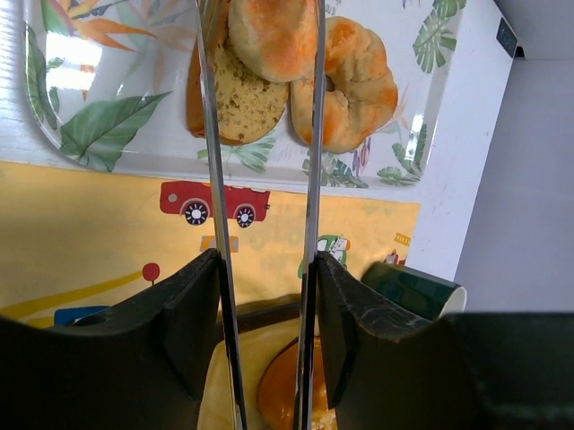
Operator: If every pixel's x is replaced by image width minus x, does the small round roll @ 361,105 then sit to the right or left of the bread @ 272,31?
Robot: Left.
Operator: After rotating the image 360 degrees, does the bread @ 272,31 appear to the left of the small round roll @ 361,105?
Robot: Yes.
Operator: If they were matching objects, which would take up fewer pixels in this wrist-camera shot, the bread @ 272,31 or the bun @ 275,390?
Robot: The bun.
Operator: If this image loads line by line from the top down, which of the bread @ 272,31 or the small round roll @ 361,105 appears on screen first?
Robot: The bread.
